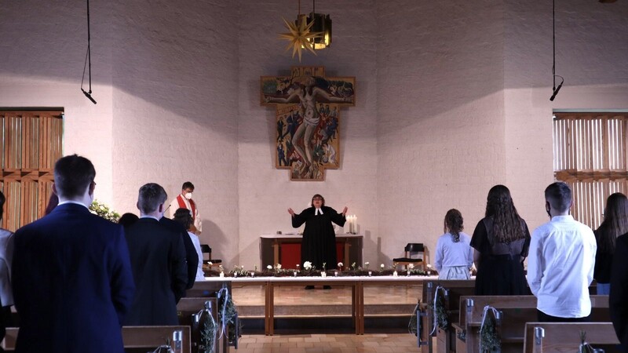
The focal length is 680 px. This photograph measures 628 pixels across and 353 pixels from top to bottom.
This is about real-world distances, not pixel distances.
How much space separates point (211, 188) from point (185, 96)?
6.11 feet

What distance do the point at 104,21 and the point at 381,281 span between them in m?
5.64

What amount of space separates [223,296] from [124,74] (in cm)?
574

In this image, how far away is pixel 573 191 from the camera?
10.6 meters

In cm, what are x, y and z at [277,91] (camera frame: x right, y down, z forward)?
(-72, -168, 1337)

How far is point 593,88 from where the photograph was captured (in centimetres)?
1049

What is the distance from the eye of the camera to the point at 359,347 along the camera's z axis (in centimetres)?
734

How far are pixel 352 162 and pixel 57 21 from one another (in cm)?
626

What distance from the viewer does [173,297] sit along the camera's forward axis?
406cm

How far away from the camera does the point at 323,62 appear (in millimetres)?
13797

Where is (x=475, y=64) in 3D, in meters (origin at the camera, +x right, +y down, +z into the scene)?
(2.73, -1.89, 11.47)

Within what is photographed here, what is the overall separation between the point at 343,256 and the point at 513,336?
8.30m

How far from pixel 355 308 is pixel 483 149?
4.15 metres

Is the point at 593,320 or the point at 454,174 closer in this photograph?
the point at 593,320

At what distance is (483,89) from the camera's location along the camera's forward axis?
11.2m

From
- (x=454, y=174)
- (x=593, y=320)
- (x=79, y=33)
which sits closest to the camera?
(x=593, y=320)

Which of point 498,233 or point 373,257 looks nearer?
point 498,233

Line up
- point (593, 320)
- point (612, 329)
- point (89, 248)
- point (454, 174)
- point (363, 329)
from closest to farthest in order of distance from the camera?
1. point (89, 248)
2. point (612, 329)
3. point (593, 320)
4. point (363, 329)
5. point (454, 174)

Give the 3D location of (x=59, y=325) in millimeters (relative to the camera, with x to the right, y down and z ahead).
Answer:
(-969, 566, 2580)

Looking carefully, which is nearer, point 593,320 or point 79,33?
point 593,320

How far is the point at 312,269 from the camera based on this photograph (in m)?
9.01

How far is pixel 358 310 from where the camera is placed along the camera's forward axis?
8156mm

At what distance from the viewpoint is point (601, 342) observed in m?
3.37
